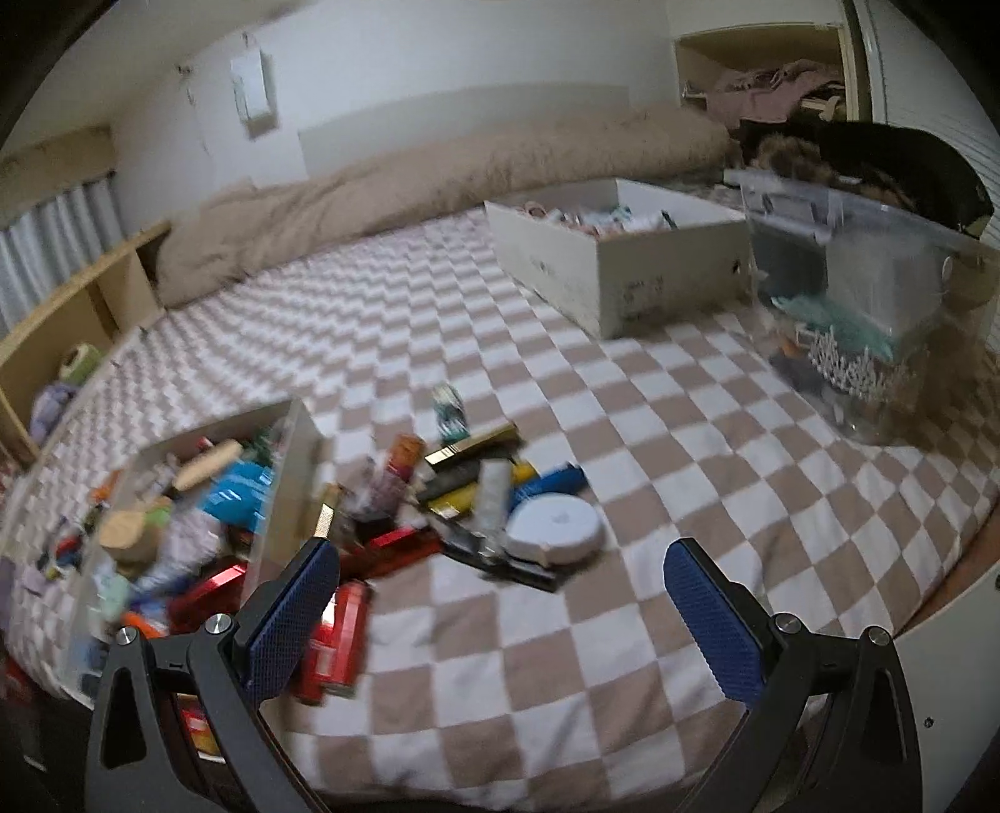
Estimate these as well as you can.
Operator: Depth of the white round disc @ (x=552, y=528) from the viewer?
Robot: That's 8.5 inches.
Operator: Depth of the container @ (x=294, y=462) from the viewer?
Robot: That's 11.1 inches.
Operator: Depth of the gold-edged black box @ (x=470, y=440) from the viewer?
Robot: That's 11.4 inches.
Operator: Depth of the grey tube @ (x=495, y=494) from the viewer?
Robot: That's 9.7 inches.
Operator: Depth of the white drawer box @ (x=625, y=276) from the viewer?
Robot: That's 13.8 inches.
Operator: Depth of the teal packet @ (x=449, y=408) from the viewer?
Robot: That's 13.2 inches.
